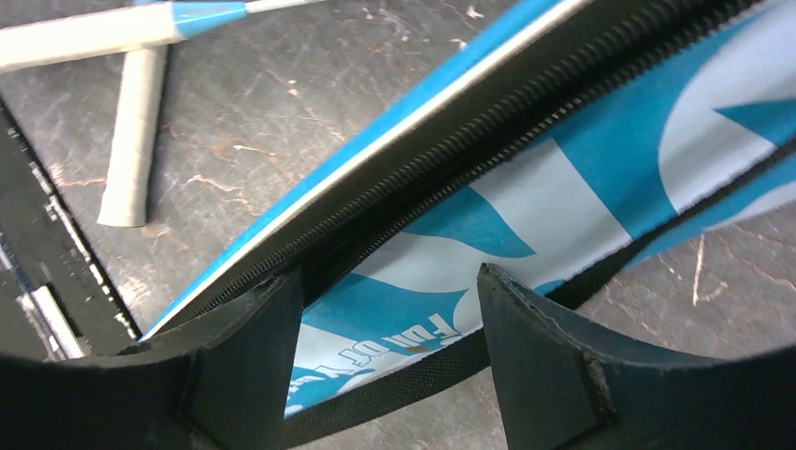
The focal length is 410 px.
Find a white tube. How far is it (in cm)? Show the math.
Position in the image: (123, 210)
Opposite edges: (121, 226), (143, 48)
Size in the image = √((143 − 121)² + (226 − 48)²) = 179 px
True size ≈ 13.1 cm
Distance from the camera = focal length × true size / size in the image = 410 × 13.1 / 179 = 30.0 cm
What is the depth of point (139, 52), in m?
0.292
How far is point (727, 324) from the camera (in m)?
0.274
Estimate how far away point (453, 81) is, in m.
0.090
